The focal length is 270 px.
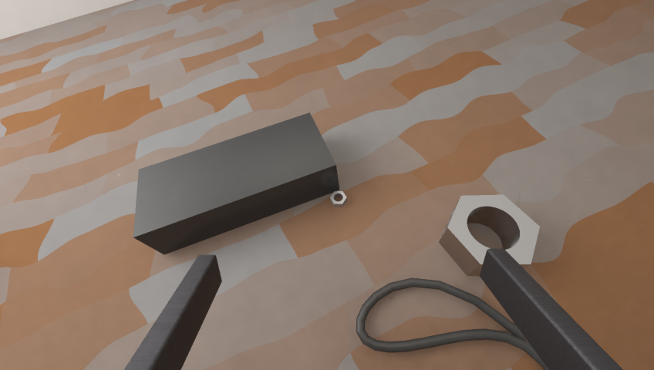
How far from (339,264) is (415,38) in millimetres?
250

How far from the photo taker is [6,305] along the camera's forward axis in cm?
16.4

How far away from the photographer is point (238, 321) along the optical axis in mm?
144

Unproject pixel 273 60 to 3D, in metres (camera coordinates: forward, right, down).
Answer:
(0.287, -0.058, -0.134)

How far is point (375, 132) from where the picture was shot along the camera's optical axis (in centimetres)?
21.1

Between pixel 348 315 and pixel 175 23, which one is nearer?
pixel 348 315

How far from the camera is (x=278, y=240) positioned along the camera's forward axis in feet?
0.55

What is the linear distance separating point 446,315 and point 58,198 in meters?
0.29

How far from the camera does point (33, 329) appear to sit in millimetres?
153

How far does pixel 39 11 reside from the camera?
0.41 m

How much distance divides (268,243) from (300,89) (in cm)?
15.3

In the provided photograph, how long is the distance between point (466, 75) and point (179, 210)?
25.3 cm

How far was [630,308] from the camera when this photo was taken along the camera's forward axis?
0.417 ft

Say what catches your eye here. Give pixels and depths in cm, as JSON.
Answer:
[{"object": "block", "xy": [232, 184], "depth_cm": 16.1}, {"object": "nut", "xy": [338, 195], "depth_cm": 17.8}]

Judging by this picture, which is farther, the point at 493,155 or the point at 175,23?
the point at 175,23

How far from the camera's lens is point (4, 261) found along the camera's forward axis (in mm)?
182

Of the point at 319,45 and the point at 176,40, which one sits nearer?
the point at 319,45

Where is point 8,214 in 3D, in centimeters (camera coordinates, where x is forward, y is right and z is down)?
(20.5, -24.6, 2.3)
